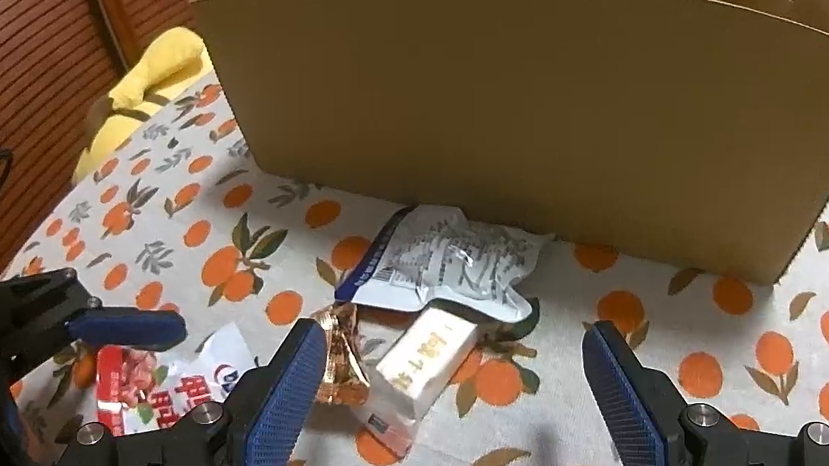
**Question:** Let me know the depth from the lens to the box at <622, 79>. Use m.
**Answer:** Somewhere near 0.132 meters.

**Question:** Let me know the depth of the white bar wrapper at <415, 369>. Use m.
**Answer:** Somewhere near 0.150 meters.

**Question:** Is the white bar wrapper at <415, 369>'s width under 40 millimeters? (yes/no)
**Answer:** yes

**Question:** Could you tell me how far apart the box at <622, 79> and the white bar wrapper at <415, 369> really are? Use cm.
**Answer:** Looks like 12.2 centimeters.

